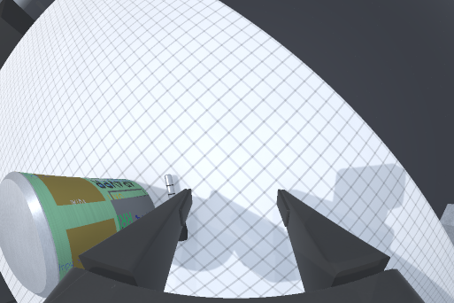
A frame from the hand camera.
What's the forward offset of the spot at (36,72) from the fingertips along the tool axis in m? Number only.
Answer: 0.090
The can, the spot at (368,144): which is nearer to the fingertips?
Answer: can
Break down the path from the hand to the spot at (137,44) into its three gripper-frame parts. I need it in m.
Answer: 0.113 to the left, 0.136 up, 0.085 forward
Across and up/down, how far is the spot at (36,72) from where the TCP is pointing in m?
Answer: 0.324 to the left, 0.128 up
